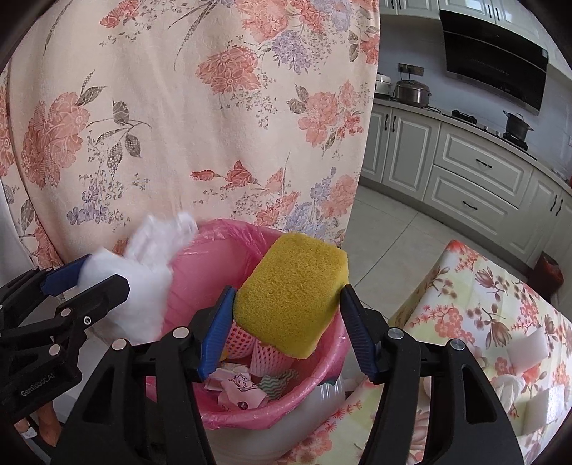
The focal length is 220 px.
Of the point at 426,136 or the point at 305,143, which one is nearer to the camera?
the point at 305,143

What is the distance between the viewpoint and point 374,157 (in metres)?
1.604

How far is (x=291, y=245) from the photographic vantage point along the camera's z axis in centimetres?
12.9

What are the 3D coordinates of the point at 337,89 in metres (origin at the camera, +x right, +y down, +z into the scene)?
(0.098, -0.288, 0.355)

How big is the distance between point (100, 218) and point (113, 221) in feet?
0.067

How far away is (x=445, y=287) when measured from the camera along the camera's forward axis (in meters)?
0.278

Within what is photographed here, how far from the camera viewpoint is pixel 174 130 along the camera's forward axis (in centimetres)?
22.3

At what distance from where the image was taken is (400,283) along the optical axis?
1.035 m

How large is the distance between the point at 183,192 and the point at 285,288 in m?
0.233

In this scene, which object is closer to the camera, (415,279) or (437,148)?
(415,279)

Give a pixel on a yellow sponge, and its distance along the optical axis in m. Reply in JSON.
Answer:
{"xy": [293, 289], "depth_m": 0.110}

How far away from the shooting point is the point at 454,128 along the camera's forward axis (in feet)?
3.276

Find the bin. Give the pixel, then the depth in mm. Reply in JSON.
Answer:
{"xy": [251, 235], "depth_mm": 288}

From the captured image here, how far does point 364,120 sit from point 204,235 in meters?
0.438

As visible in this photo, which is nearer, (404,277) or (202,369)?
(202,369)

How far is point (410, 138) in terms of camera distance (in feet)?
4.242

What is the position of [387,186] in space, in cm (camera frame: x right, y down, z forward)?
(81.7, -40.9, 163.7)

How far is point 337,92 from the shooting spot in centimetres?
35.8

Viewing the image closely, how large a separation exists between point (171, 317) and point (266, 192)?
0.795 feet
